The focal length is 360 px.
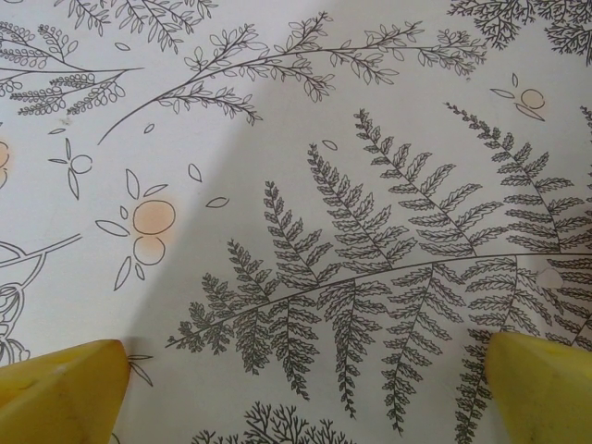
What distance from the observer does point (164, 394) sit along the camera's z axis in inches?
3.79

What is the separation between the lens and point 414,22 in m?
0.12

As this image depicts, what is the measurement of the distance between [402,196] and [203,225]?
61mm

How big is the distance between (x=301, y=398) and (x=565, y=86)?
0.13m

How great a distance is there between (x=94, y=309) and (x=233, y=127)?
2.68 inches

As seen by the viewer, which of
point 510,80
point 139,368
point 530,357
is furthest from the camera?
point 510,80

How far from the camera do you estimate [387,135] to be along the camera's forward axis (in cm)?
11.4

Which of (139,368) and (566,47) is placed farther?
(566,47)

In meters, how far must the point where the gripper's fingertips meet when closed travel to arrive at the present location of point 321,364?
0.007

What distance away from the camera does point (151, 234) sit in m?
0.11

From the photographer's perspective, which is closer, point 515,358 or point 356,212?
point 515,358

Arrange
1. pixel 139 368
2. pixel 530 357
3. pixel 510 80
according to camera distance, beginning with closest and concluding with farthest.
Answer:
1. pixel 530 357
2. pixel 139 368
3. pixel 510 80

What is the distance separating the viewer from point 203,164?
0.369 ft

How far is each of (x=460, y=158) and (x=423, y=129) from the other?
0.01m

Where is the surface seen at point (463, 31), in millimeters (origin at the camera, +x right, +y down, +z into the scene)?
(57, -66, 123)

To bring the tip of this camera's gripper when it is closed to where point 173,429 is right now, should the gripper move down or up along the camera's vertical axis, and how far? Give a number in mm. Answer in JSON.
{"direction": "down", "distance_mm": 20}

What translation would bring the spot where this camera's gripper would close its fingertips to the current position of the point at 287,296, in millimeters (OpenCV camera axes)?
(-5, -13, 8)

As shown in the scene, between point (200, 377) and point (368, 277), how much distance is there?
54 mm

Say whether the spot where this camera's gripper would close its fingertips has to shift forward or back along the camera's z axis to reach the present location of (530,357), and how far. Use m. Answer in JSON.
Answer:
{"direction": "back", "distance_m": 0.017}

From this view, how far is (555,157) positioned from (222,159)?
0.341 ft

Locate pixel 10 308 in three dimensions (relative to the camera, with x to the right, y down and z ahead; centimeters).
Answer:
(-8.3, 2.5, 10.2)

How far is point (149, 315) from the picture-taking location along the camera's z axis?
3.99 inches

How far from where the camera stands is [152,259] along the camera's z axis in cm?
10.5

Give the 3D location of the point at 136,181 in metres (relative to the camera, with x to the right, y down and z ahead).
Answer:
(-0.050, -0.013, 0.111)

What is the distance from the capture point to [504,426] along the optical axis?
0.305 ft

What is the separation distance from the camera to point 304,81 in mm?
119

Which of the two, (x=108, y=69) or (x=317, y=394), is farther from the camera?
(x=108, y=69)
